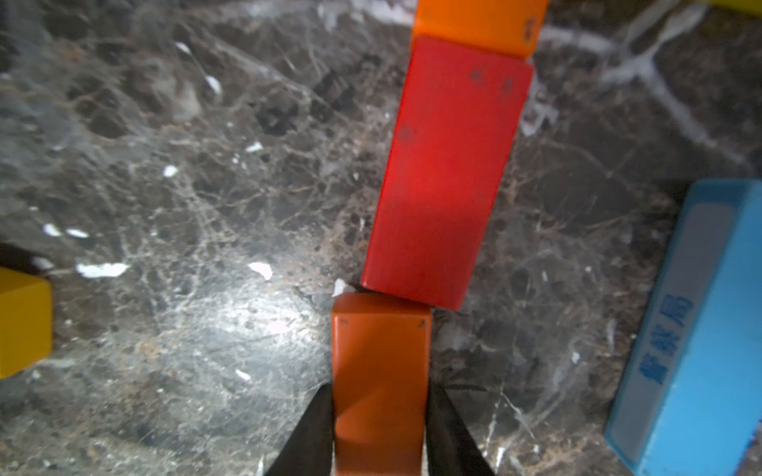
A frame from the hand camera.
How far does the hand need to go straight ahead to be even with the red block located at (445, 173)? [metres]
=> 0.006
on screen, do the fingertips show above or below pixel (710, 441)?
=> Above.
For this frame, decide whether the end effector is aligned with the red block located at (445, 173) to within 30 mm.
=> No.
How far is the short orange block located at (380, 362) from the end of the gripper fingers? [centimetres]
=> 2.3
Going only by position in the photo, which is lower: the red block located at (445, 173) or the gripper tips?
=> The gripper tips.
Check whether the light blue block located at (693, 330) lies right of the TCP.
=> Yes.
